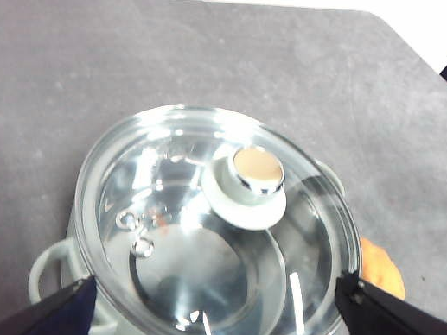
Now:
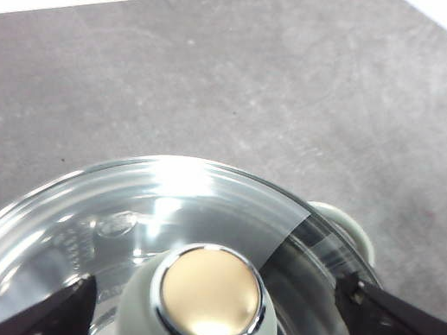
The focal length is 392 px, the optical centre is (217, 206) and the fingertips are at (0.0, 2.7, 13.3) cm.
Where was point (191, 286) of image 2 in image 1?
[249, 166]
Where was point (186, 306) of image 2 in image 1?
[246, 173]
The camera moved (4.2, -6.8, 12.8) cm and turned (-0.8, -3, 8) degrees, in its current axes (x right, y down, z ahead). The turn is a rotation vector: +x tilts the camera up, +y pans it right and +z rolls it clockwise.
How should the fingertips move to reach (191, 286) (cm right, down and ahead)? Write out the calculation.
Same point in image 1: (249, 166)
Lens distortion: small
Without the rotation = (249, 166) rotated by (0.8, 3, -8) degrees = (263, 155)
Disparity in y = 155 - 286 = -131 px
Pixels from centre = 155 - 206 = -51 px
Depth = (focal length * move down - pixels from centre * move ahead) / disparity = (392 * (-6.8) - (-51) * 12.8) / (-131) = (-2665.6 - (-652.8)) / (-131) = -2012.8 / (-131) = 15.4 cm
Right of the camera = (x - centre x) * depth / focal length = (191 - 217) * 15.4 / 392 = -1.0 cm
Down from the camera = (y - centre y) * depth / focal length = (286 - 206) * 15.4 / 392 = 3.1 cm
Offset = (right, down, depth) - fingertips = (-1.0, 3.1, 15.4) - (0.0, 2.7, 13.3) = (-1.0, 0.4, 2.1) cm
If I closed now, would that point be between the fingertips? no
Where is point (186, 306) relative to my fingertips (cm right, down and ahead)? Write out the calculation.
Same point in image 1: (246, 173)
Lens distortion: small
Without the rotation = (246, 173) rotated by (0.8, 3, -8) degrees = (261, 162)
Disparity in y = 162 - 306 = -144 px
Pixels from centre = 162 - 206 = -44 px
Depth = (focal length * move down - pixels from centre * move ahead) / disparity = (392 * (-6.8) - (-44) * 12.8) / (-144) = (-2665.6 - (-563.2)) / (-144) = -2102.4 / (-144) = 14.6 cm
Right of the camera = (x - centre x) * depth / focal length = (186 - 217) * 14.6 / 392 = -1.2 cm
Down from the camera = (y - centre y) * depth / focal length = (306 - 206) * 14.6 / 392 = 3.7 cm
Offset = (right, down, depth) - fingertips = (-1.2, 3.7, 14.6) - (0.0, 2.7, 13.3) = (-1.2, 1.0, 1.3) cm
If I closed now, would that point be between the fingertips? maybe
